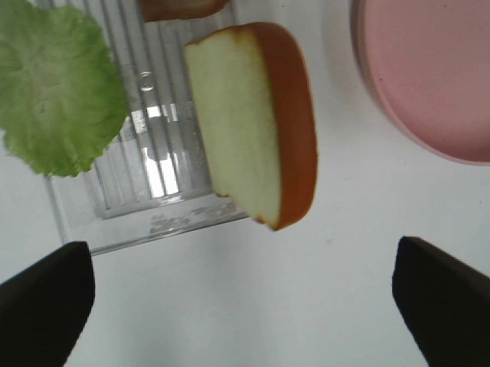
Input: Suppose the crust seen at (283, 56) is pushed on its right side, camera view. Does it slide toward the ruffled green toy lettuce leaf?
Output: yes
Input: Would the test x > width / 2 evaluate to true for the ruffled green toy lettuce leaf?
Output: no
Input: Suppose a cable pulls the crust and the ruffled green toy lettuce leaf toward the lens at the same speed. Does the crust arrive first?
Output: yes
